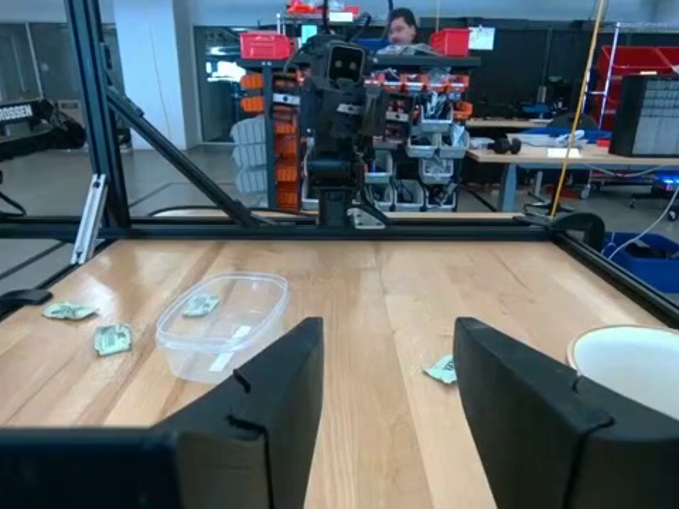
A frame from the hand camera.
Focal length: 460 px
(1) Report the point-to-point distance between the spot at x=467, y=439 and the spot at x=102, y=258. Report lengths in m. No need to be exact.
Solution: 0.6 metres.
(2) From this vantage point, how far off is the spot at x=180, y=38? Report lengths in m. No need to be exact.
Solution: 4.7 metres.
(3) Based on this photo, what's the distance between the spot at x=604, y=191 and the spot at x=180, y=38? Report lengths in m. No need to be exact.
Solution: 4.5 metres.
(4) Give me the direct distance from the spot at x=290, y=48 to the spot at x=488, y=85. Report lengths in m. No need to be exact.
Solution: 2.8 metres.
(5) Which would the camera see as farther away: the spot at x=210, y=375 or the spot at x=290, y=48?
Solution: The spot at x=290, y=48.
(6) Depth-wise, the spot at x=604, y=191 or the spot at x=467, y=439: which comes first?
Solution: The spot at x=467, y=439.
